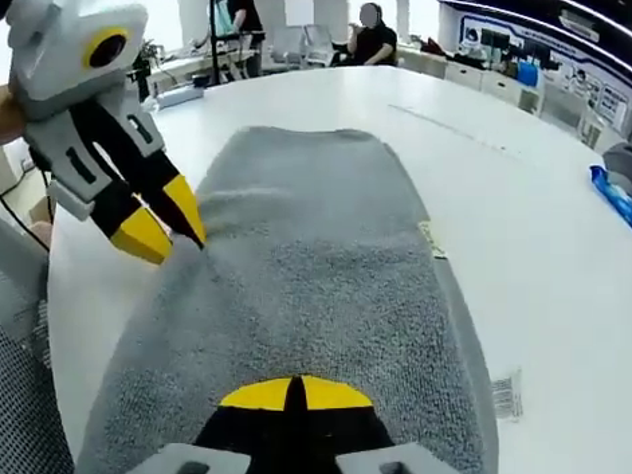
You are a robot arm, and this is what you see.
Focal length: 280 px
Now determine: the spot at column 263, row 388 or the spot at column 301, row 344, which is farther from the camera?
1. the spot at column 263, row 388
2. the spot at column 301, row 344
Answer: 2
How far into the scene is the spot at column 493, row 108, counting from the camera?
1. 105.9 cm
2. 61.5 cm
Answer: 2
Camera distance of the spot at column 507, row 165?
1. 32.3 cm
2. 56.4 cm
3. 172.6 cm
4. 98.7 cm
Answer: 1
